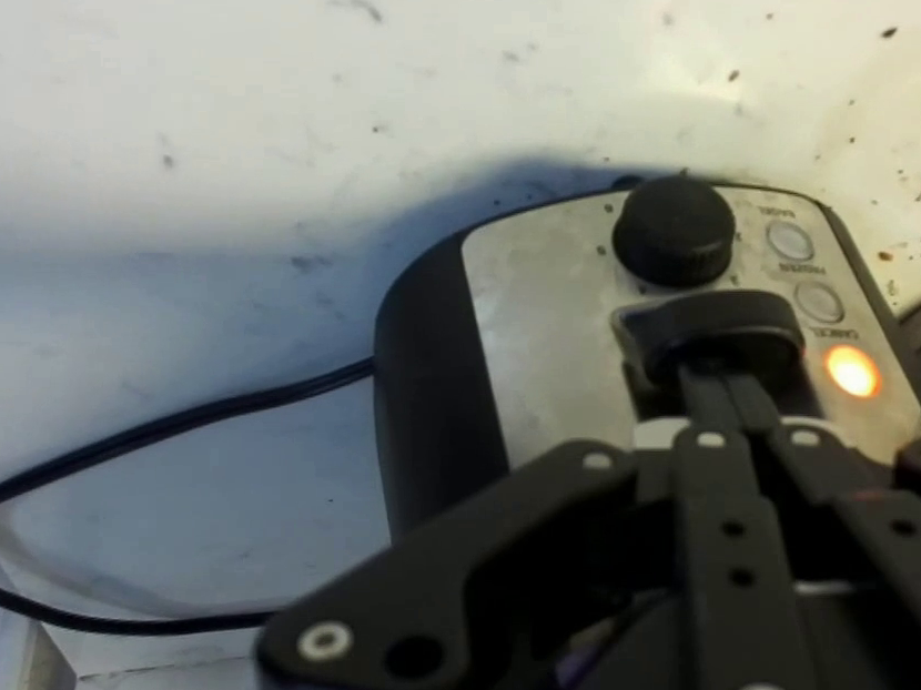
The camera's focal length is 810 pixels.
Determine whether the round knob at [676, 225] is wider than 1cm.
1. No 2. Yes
2
